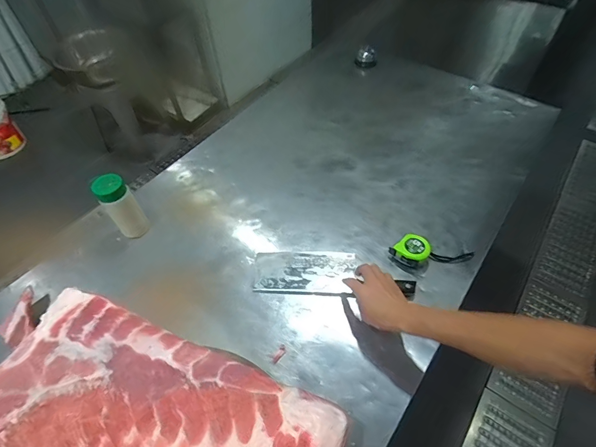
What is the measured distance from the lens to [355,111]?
1100mm

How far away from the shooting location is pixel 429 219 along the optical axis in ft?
2.698

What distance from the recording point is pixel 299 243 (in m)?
0.786

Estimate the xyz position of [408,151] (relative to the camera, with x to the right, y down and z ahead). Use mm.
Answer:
(298, -194, 930)

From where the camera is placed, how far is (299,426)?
0.481 meters

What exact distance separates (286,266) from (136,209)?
0.362 meters

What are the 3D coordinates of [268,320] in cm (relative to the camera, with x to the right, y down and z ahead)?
(-6.0, 19.2, 68.8)

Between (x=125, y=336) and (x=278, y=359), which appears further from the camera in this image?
(x=278, y=359)

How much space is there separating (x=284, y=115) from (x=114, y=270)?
645 mm

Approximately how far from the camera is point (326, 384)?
2.023ft

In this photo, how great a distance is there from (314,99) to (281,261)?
655 mm

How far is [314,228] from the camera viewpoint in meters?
0.808

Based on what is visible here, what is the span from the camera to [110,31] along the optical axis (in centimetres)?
191.1

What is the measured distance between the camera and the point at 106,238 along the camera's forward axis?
0.828m

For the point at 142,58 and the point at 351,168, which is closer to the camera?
the point at 351,168

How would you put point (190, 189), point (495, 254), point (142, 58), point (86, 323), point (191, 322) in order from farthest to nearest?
point (142, 58)
point (495, 254)
point (190, 189)
point (191, 322)
point (86, 323)

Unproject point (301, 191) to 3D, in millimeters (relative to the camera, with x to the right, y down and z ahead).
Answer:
(9, -82, 882)

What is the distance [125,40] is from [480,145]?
190.2 cm

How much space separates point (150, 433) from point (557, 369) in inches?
20.42

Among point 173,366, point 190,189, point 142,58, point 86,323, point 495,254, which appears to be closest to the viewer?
point 173,366

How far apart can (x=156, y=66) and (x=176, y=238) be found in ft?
5.213

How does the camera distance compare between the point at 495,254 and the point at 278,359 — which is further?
the point at 495,254

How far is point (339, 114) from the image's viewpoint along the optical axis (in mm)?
1108
